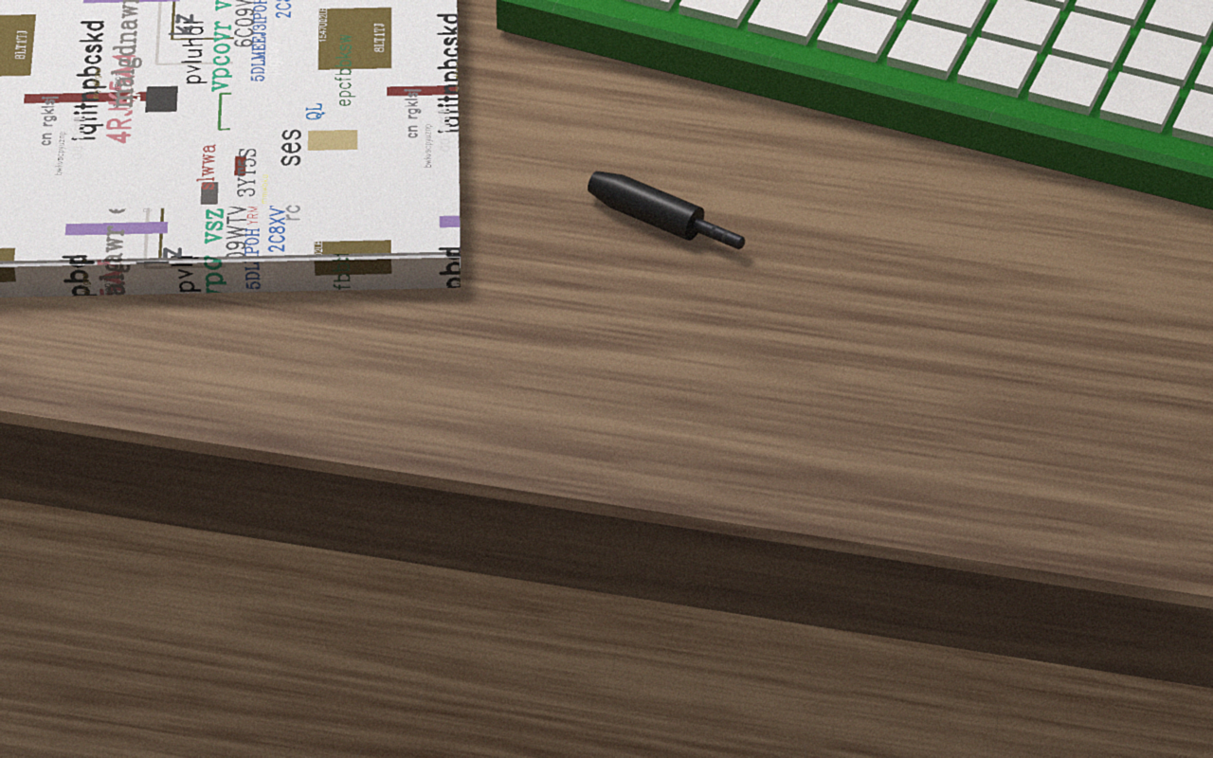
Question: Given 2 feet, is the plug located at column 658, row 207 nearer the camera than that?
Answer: no

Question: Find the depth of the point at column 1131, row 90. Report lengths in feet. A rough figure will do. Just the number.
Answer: 4

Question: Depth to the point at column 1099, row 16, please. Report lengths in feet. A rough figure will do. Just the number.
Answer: 4

